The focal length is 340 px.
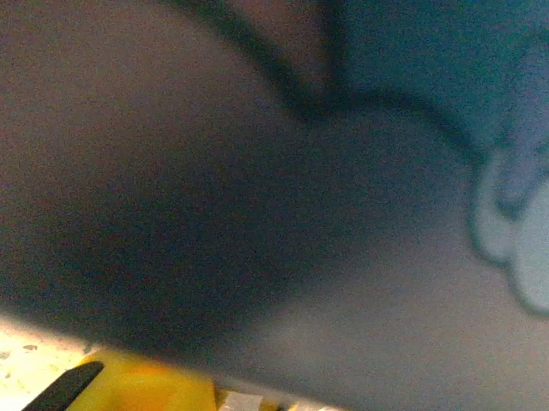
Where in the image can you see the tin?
[343,258]

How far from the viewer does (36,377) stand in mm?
78
